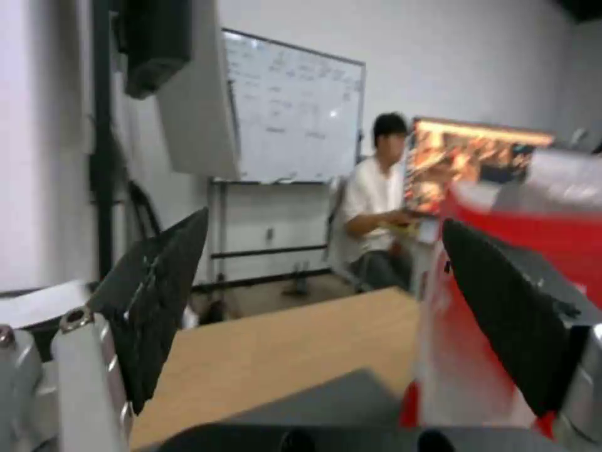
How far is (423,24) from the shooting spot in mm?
3468

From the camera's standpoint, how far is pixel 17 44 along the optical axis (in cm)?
50.1

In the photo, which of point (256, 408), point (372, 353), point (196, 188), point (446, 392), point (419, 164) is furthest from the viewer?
point (196, 188)

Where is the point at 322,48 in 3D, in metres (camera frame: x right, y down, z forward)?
(0.218, -1.335, 3.043)

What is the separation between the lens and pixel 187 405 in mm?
470

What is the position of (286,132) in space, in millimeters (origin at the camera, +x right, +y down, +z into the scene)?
(-133, -685, 2945)

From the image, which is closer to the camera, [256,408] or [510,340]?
[510,340]

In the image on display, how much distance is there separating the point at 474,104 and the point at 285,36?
106.08 inches

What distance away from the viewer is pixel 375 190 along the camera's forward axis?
83.32 inches

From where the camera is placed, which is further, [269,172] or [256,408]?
[269,172]

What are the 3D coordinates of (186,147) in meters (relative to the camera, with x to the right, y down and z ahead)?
(-0.609, -0.319, 1.636)

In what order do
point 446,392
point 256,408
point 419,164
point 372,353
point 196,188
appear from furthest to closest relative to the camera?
point 196,188 → point 419,164 → point 372,353 → point 256,408 → point 446,392

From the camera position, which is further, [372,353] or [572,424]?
[372,353]

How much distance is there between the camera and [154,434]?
41.8 centimetres

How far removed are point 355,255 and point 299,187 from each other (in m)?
1.373

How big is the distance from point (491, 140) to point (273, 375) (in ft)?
4.545

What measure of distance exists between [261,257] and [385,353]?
2619 mm

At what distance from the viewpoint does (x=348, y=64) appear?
3.140 metres

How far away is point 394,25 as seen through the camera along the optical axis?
3.315 meters

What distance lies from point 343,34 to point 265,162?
1.297 metres

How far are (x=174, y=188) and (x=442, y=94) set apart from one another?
3203 mm

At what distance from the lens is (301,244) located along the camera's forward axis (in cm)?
342.4

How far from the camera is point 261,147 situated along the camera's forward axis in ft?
9.282
